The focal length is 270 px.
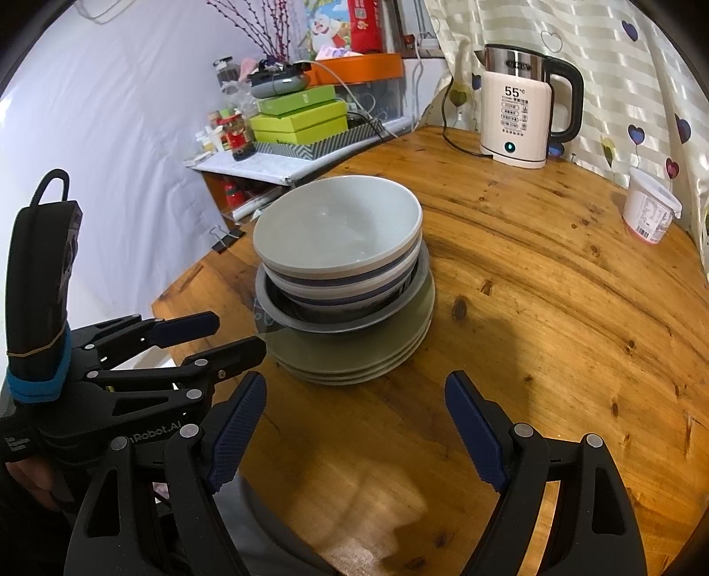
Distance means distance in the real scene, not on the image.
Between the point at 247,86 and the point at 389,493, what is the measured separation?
0.97m

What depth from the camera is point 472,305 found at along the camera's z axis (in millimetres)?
224

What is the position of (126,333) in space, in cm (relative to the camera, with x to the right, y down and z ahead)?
(-14.8, 2.1, 13.0)

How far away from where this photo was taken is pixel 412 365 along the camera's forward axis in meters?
0.20

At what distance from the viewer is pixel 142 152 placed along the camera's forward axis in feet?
2.23

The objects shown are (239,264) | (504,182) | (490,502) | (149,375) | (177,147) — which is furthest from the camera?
(177,147)

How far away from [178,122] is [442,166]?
999 millimetres

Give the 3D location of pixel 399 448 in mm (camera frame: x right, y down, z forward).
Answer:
(30, 98, 162)

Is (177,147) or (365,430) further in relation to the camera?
(177,147)

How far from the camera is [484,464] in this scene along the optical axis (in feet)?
0.23

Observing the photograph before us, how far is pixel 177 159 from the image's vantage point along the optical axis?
31.61 inches

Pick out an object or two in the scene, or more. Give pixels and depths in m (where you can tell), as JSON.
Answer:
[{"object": "electric kettle", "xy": [521, 115], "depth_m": 0.319}, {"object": "white tub", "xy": [649, 213]}, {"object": "cluttered shelf", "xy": [248, 166], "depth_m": 0.588}, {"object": "wooden table", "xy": [554, 310], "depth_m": 0.203}]

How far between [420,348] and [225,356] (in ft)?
0.47

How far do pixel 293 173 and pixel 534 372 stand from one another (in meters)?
0.51

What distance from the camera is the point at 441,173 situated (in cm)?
39.0

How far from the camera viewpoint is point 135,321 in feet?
0.50

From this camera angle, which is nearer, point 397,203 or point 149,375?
point 149,375

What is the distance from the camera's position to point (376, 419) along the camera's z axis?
0.584ft
